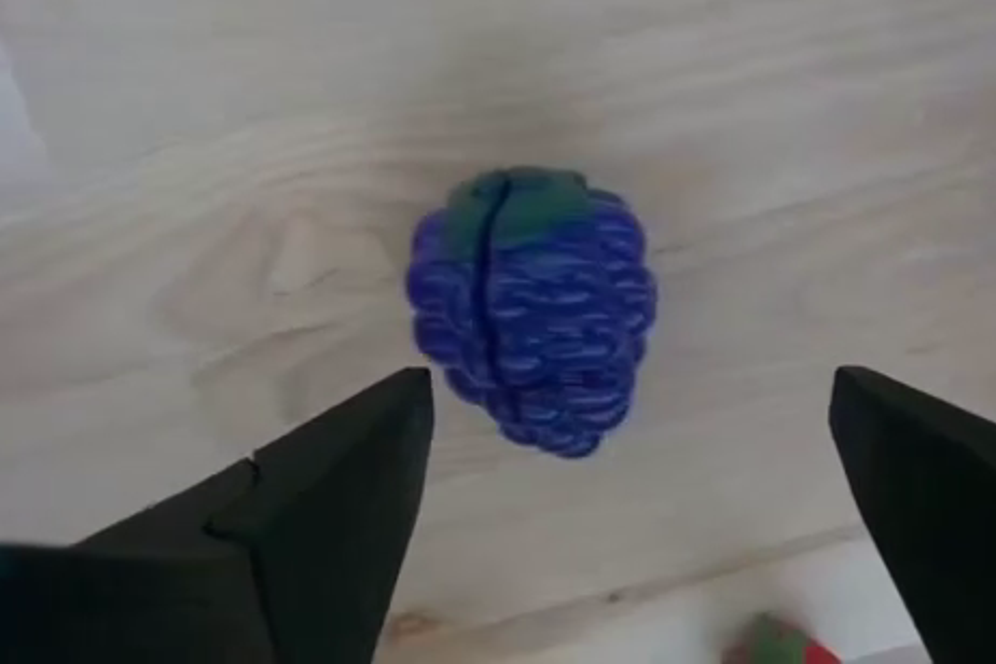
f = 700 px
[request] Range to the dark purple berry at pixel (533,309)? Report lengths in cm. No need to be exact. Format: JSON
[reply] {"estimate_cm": 12}
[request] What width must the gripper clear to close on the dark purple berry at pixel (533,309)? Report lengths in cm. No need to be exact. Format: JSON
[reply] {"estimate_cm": 5}
